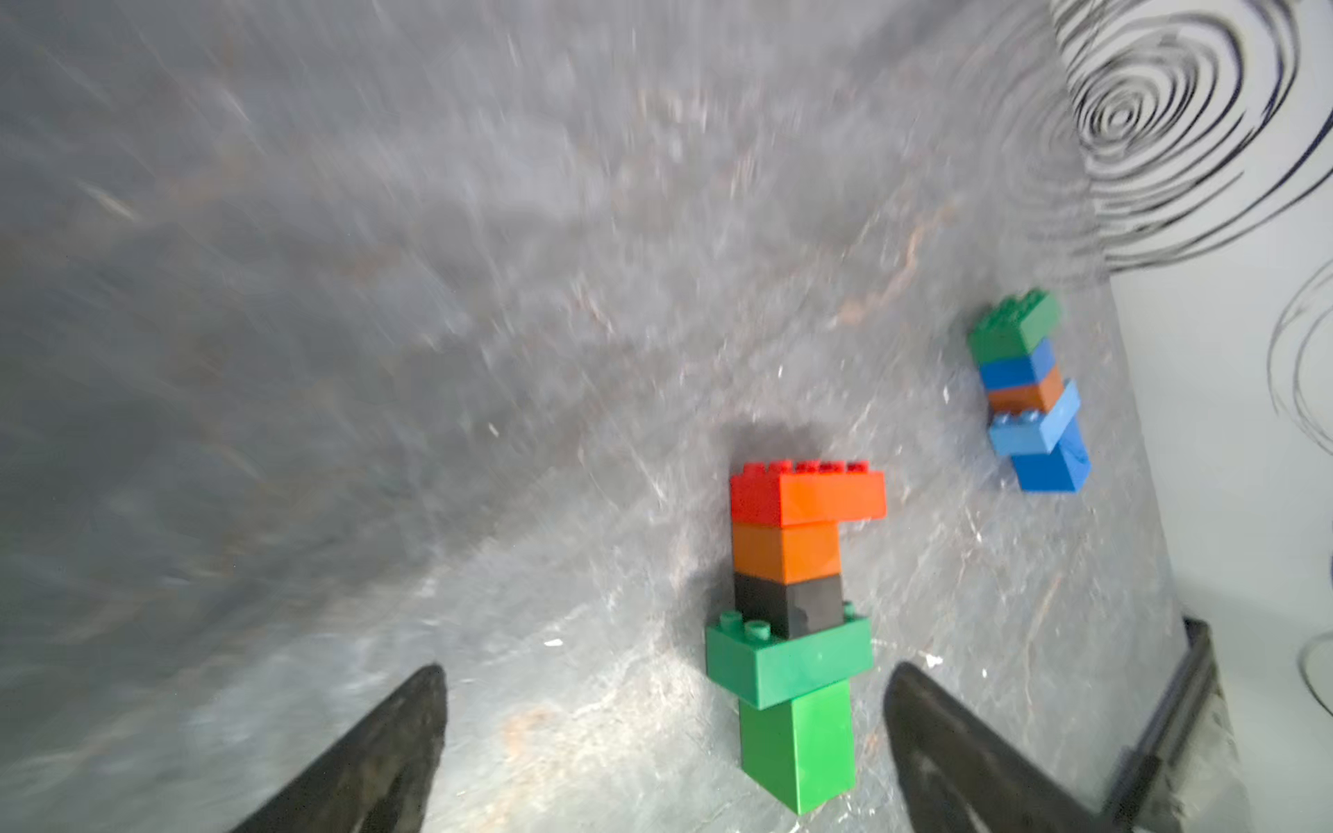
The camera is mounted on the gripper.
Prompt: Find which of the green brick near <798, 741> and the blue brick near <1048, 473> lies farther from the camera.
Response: blue brick

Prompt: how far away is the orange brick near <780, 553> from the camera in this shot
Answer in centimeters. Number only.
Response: 17.9

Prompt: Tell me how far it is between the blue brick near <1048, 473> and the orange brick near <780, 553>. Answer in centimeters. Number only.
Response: 26.2

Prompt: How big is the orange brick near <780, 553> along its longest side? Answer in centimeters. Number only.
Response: 4.3

